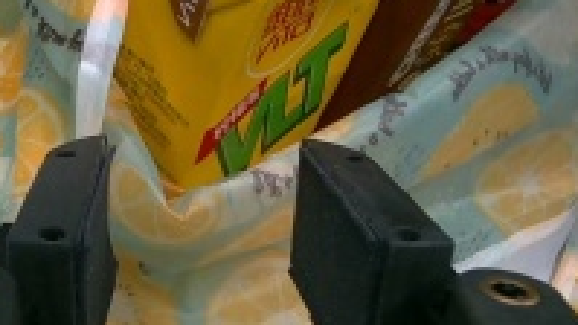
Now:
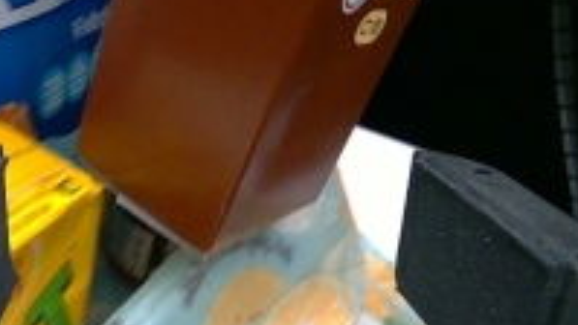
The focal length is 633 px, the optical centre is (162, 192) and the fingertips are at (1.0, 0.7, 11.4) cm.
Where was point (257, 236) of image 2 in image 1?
[522, 50]
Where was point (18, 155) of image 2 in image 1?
out of view
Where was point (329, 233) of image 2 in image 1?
out of view
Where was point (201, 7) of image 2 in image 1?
out of view
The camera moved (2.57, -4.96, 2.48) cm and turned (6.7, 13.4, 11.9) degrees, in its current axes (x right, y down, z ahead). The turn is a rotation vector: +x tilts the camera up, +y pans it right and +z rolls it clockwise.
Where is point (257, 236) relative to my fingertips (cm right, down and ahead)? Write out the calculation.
Same point in image 1: (522, 50)
Lens distortion: small
With the camera's turn undone = (522, 50) rotated by (-6.7, -13.4, -11.9) degrees = (317, 86)
Disparity in y = 86 - 236 = -150 px
Pixels from centre = 86 - 192 = -106 px
Depth = (focal length × move down - pixels from centre × move ahead) / disparity = (633 × (-4.96) - (-106) × 2.48) / (-150) = (-3139.68 - (-262.88)) / (-150) = -2876.8 / (-150) = 19.2 cm
Right of the camera = (x - centre x) × depth / focal length = (257 - 162) × 19.2 / 633 = 2.9 cm
Down from the camera = (y - centre y) × depth / focal length = (236 - 192) × 19.2 / 633 = 1.3 cm
Offset = (right, down, depth) - fingertips = (2.9, 1.3, 19.2) - (1.0, 0.7, 11.4) = (1.9, 0.6, 7.8) cm
Between the fingers? no
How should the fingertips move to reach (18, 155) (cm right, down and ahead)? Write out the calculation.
Same point in image 1: out of view, so can't triangulate
Depth by eye ≈ 16.5 cm
Right of the camera = (x - centre x) × depth / focal length = (18 - 162) × 16.5 / 633 = -3.8 cm
Down from the camera = (y - centre y) × depth / focal length = (155 - 192) × 16.5 / 633 = -1.0 cm
Offset = (right, down, depth) - fingertips = (-3.8, -1.0, 16.5) - (1.0, 0.7, 11.4) = (-4.8, -1.7, 5.1) cm
Between the fingers? no
